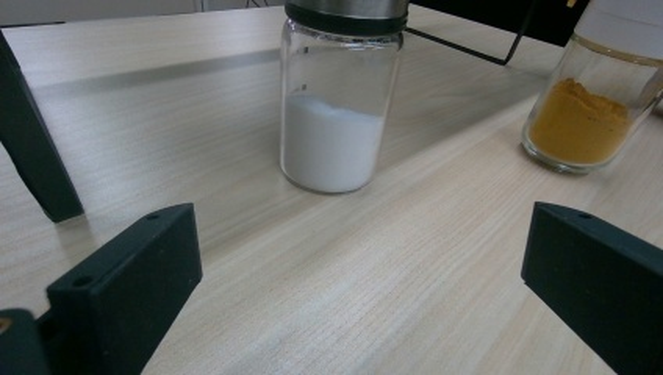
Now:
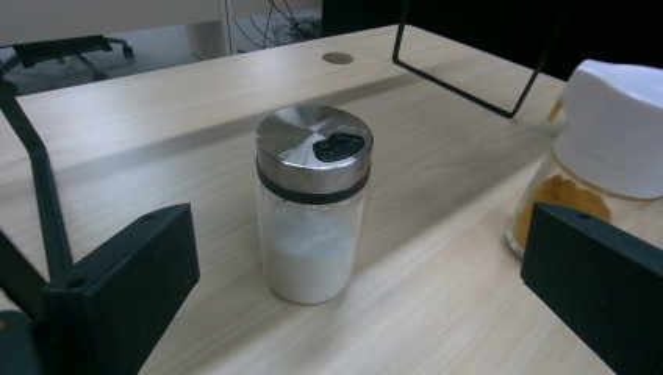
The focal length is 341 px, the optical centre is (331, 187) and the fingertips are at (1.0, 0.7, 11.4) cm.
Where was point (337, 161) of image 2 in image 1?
out of view
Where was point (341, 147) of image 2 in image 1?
out of view
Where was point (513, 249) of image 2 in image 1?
[533, 154]
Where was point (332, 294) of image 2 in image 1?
[358, 181]
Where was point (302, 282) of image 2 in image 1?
[328, 157]
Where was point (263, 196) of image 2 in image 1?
[289, 45]
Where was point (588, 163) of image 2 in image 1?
[615, 27]
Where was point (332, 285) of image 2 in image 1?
[359, 166]
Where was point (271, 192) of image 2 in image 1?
[302, 30]
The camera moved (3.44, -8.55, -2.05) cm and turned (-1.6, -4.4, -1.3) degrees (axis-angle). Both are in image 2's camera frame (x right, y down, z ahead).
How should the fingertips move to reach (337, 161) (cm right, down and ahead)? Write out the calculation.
In image 1: out of view, so can't triangulate
Depth by eye ~ 17.4 cm
Right of the camera = (x - centre x) * depth / focal length = (337 - 331) * 17.4 / 341 = 0.3 cm
Down from the camera = (y - centre y) * depth / focal length = (161 - 187) * 17.4 / 341 = -1.3 cm
Offset = (right, down, depth) - fingertips = (0.3, -1.3, 17.4) - (1.0, 0.7, 11.4) = (-0.7, -2.0, 6.0) cm
Is that point where the fingertips would close? no
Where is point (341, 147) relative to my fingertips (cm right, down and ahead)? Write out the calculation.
In image 1: out of view, so can't triangulate
Depth by eye ~ 18.2 cm
Right of the camera = (x - centre x) * depth / focal length = (341 - 331) * 18.2 / 341 = 0.5 cm
Down from the camera = (y - centre y) * depth / focal length = (147 - 187) * 18.2 / 341 = -2.1 cm
Offset = (right, down, depth) - fingertips = (0.5, -2.1, 18.2) - (1.0, 0.7, 11.4) = (-0.5, -2.8, 6.8) cm
Is that point where the fingertips would close? no
